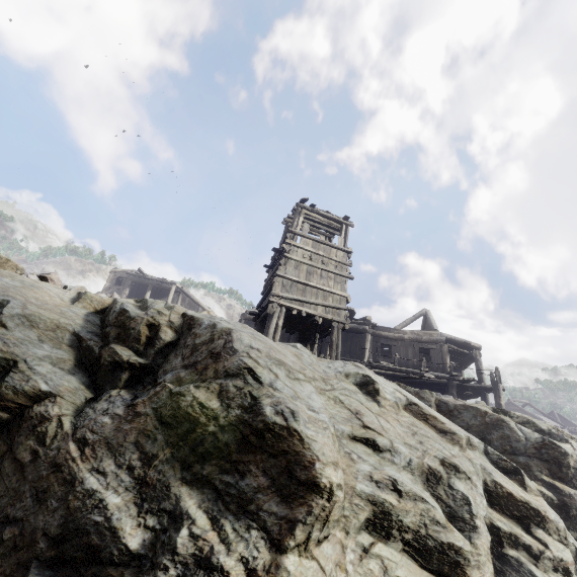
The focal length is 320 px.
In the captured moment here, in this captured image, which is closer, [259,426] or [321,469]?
[321,469]

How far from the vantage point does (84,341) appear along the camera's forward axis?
5594 mm

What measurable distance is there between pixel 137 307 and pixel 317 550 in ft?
16.0

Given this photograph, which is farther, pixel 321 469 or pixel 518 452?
pixel 518 452

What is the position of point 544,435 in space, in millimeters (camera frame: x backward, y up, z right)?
(-8594, -3881, 6671)

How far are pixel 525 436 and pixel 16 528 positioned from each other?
1034 cm

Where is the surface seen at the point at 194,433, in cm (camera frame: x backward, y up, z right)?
(-368, -170, -109)

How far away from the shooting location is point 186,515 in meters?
3.27

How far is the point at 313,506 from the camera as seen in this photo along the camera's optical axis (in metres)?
3.12

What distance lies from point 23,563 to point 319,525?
329cm

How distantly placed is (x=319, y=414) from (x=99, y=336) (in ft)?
14.4

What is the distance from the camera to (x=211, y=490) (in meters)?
3.45

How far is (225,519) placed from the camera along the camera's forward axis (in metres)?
3.24

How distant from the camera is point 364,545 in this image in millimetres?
3892

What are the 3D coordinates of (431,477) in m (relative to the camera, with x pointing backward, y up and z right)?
(-4.99, -2.92, 2.20)

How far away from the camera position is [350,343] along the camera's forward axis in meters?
22.7

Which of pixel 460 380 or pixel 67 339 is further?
pixel 460 380

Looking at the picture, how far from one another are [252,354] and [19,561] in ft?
11.2

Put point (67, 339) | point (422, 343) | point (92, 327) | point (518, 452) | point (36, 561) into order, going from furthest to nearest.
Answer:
point (422, 343), point (518, 452), point (92, 327), point (67, 339), point (36, 561)

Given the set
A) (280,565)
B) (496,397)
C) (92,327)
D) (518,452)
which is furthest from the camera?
(496,397)

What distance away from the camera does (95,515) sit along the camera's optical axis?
3286 millimetres

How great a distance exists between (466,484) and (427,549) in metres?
1.42

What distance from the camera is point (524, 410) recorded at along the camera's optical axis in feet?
152
